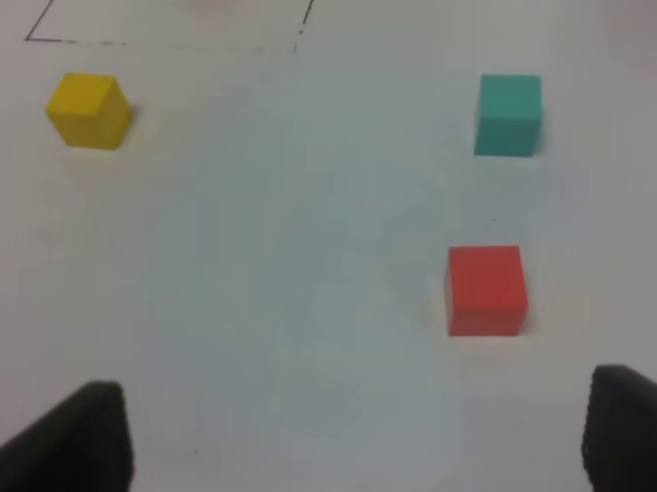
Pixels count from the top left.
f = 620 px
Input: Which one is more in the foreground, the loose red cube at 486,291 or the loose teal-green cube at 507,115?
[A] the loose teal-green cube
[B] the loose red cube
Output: B
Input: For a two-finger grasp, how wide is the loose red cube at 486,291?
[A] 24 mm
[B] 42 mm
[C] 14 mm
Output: B
